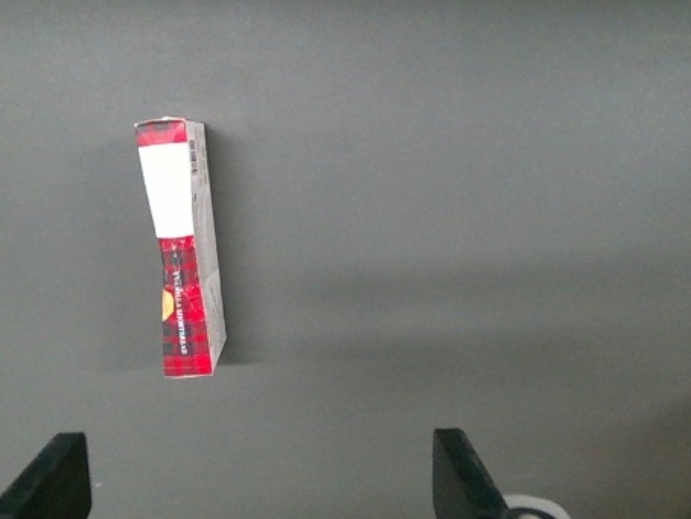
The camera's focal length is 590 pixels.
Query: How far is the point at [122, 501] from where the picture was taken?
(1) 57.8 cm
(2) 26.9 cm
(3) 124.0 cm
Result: 1
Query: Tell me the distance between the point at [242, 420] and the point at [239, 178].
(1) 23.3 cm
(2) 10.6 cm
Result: 1
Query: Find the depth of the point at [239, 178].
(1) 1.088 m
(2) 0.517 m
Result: 2
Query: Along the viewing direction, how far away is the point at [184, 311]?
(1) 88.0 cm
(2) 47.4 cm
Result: 2
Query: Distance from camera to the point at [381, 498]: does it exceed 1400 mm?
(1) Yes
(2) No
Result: 2
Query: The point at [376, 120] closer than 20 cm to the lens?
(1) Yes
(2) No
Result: 2
